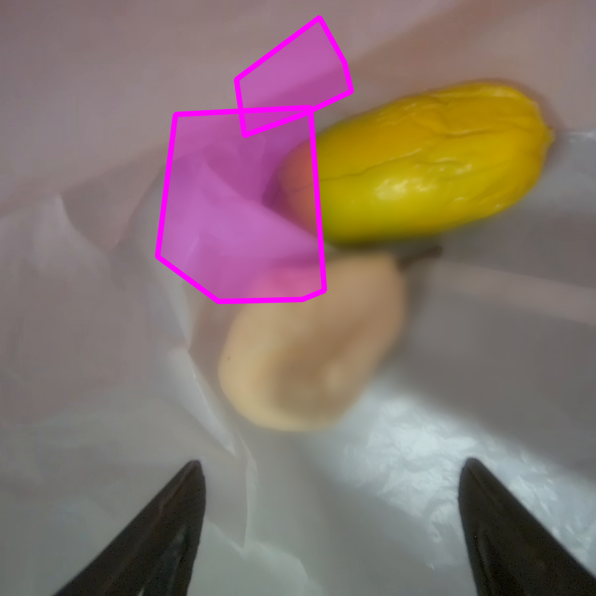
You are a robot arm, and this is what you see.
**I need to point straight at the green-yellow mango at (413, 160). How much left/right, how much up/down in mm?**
right by 33 mm, then up by 72 mm

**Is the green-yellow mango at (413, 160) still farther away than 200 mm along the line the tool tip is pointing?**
no

